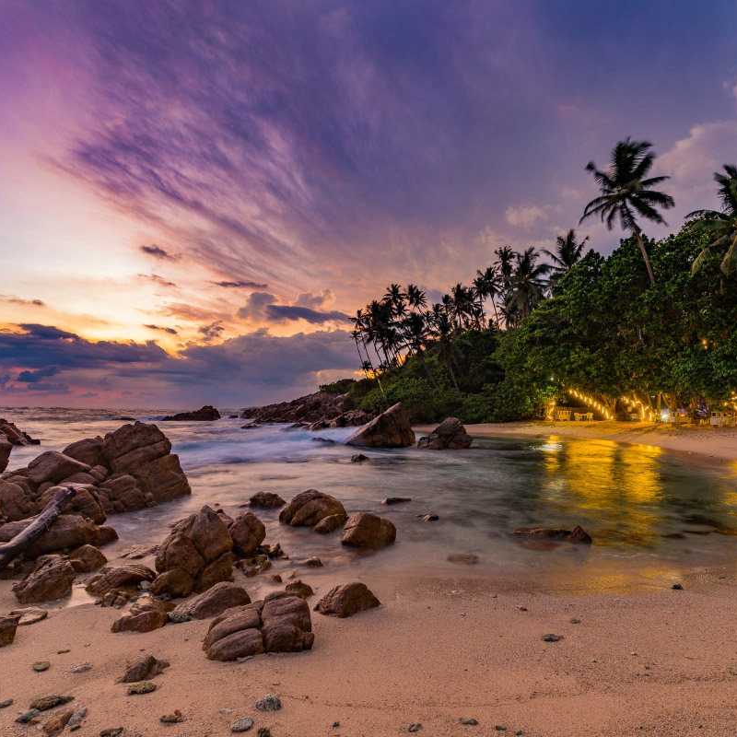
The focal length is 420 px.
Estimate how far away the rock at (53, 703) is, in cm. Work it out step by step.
Edge pixels: (29, 708), (70, 695)
Actual size ≈ 30.4 cm
Size in the image = √((70 - 29)² + (708 - 695)²) = 43 px
Depth = focal length · actual size / size in the image = 420 · 30.4 / 43 = 296.9 cm
